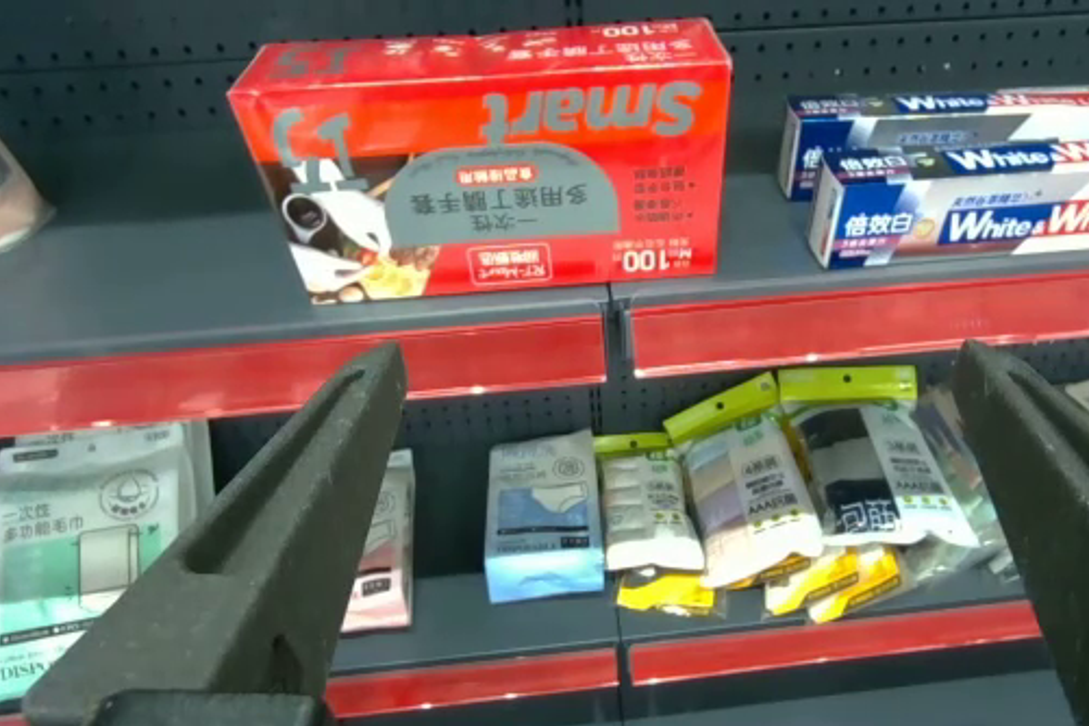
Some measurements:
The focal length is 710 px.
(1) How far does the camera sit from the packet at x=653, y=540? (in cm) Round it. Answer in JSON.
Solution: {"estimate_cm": 77}
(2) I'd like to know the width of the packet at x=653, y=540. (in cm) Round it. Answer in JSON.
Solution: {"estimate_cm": 9}
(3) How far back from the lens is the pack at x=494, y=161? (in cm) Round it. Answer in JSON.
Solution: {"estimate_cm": 37}
